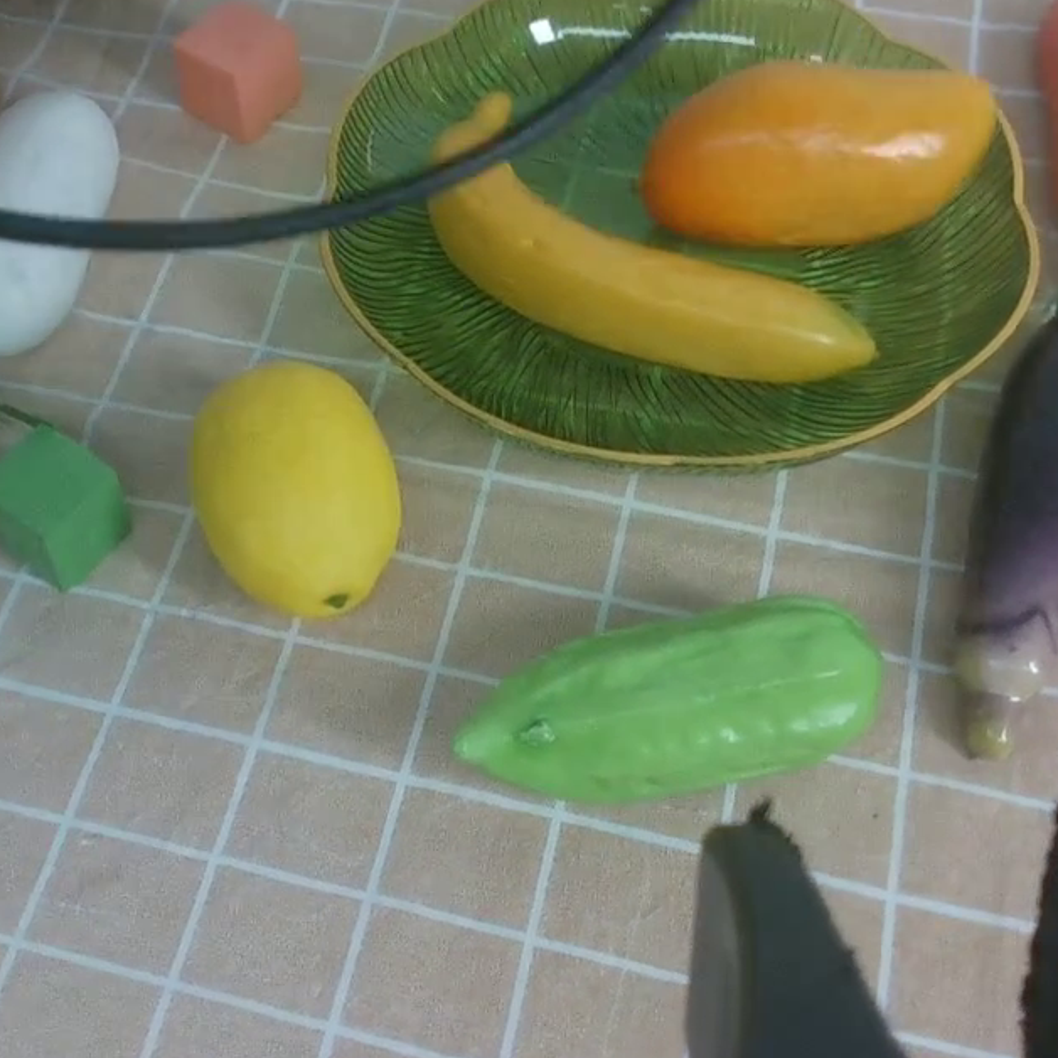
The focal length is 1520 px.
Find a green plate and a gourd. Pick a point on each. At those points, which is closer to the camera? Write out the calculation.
Green plate: pixel (935, 285), depth ~ 54.6 cm
Gourd: pixel (696, 703), depth ~ 43.3 cm
Compare the depths: 43.3 < 54.6
Closer: gourd
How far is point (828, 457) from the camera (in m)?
0.529
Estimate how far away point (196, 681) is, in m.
0.498
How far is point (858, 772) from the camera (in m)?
0.465
